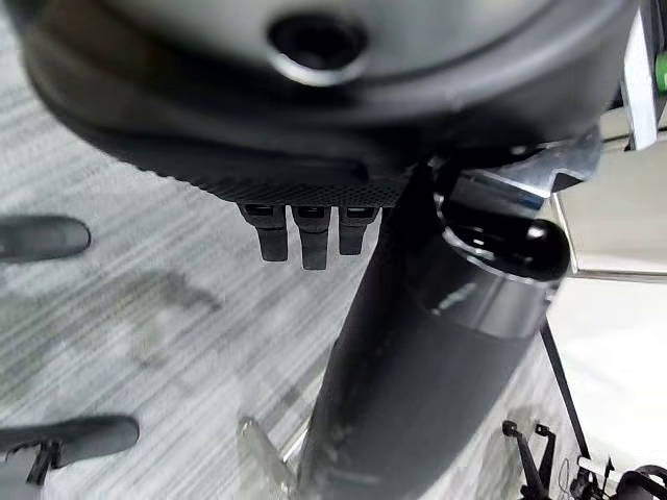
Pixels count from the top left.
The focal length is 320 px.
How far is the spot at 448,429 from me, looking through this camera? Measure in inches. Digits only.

2.9

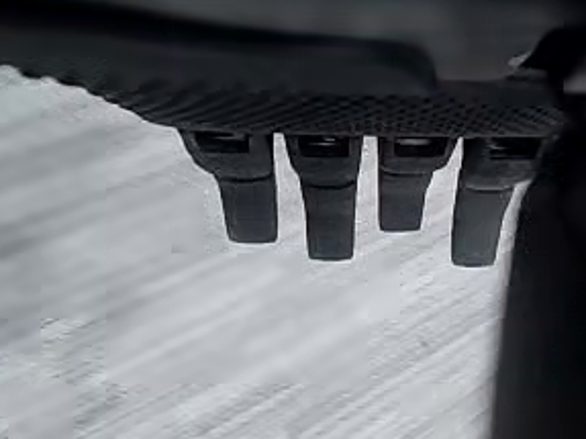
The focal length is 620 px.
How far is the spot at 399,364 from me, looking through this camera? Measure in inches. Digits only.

31.3

